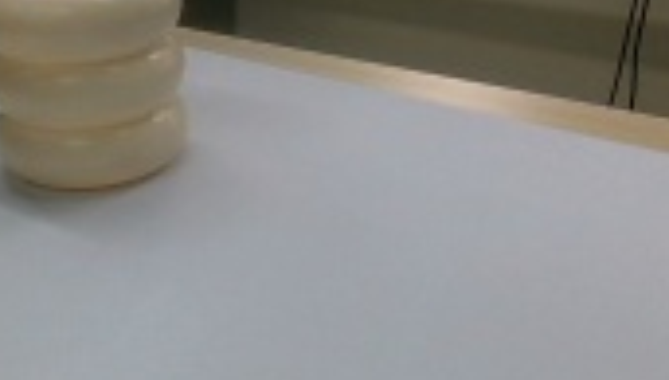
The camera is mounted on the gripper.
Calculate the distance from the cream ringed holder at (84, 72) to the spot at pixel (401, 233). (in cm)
About 16.0 cm
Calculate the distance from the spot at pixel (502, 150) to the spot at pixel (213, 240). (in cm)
About 16.9 cm
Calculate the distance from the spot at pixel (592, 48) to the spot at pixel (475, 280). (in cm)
About 131.0 cm
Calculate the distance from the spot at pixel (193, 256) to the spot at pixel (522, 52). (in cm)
About 136.4 cm
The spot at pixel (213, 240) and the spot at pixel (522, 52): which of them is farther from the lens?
The spot at pixel (522, 52)
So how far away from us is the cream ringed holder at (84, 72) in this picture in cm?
About 38.1 cm
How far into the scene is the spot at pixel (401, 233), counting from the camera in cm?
About 37.8 cm
